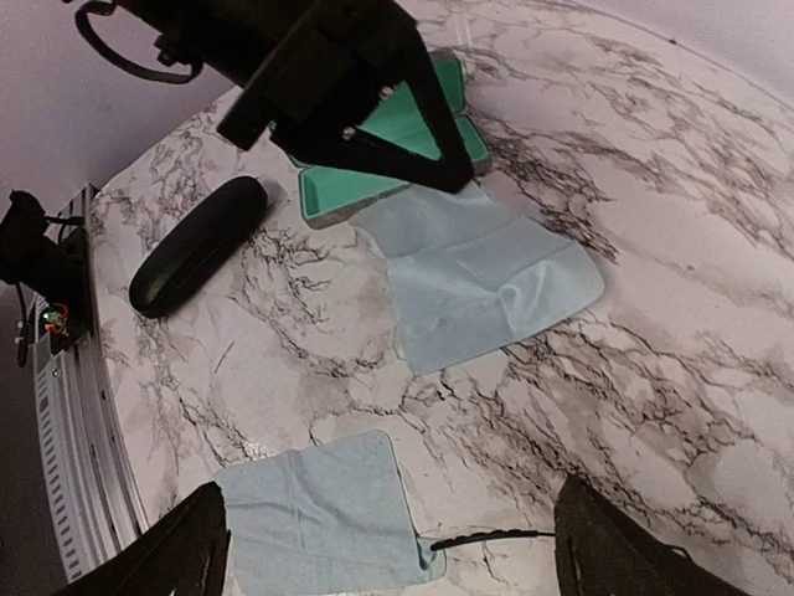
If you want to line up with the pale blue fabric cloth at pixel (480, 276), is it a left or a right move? right
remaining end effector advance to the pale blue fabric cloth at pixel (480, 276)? 19.1 centimeters
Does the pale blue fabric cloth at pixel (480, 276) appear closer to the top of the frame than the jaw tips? yes
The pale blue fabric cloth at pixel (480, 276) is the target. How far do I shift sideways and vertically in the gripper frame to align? 6.1 centimeters right, then 2.2 centimeters down
